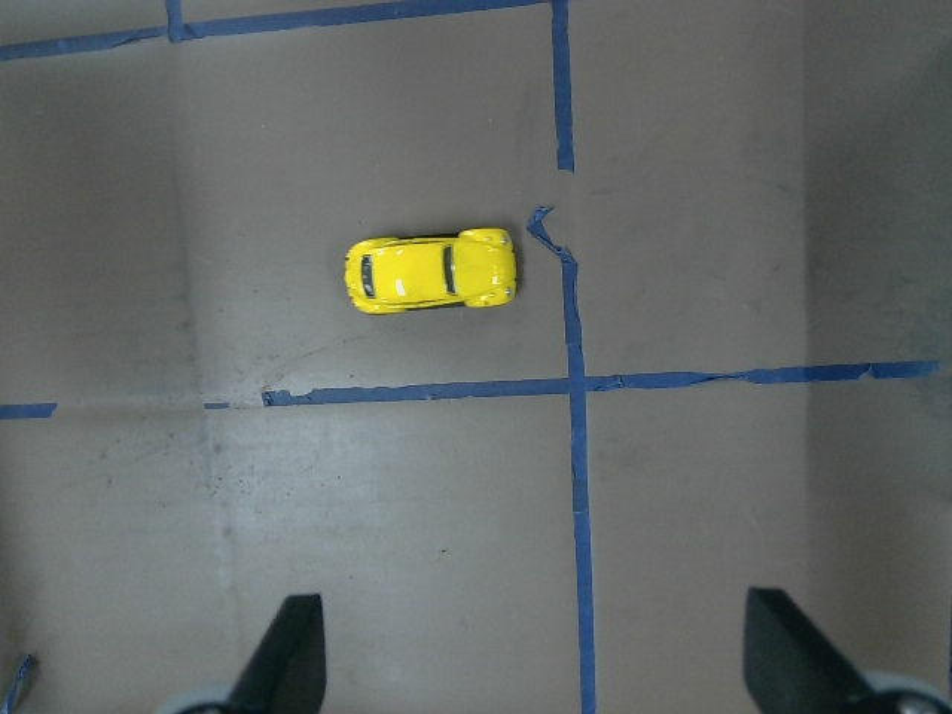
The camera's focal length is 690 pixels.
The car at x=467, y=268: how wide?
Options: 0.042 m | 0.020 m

0.042 m

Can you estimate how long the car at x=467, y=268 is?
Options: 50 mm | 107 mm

107 mm

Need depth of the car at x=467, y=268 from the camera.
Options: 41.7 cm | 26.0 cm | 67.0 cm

41.7 cm

